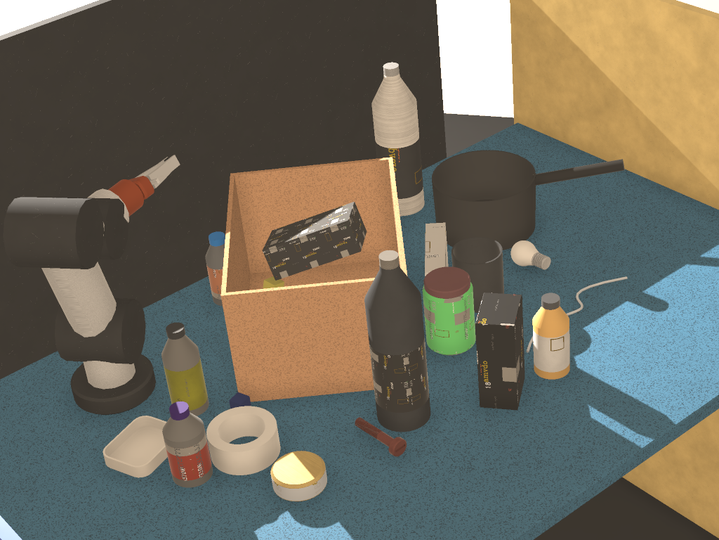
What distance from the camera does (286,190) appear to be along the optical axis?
2.561 m

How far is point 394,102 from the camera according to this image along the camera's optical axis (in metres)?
2.658

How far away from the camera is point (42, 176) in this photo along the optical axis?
267.0 cm

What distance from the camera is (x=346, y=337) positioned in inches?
89.22

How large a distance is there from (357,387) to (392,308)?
0.880 feet

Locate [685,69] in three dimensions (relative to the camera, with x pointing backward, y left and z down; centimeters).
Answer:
(-261.3, -61.7, -37.9)

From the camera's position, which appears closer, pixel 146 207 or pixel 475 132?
pixel 146 207

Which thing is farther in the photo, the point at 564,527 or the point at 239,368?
the point at 564,527

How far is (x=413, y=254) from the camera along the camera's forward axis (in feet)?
8.747

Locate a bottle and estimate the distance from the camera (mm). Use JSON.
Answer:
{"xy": [399, 138], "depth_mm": 2691}

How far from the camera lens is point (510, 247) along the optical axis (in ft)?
8.700

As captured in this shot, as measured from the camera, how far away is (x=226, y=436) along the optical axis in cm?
223.7

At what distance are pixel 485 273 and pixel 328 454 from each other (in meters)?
0.462

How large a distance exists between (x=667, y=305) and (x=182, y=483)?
2.992 ft

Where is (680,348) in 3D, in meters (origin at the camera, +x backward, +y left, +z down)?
(-2.344, -0.544, 0.133)

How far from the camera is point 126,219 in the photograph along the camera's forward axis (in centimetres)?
249.5

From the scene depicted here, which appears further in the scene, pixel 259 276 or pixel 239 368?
pixel 259 276

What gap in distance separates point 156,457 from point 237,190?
57.6 cm
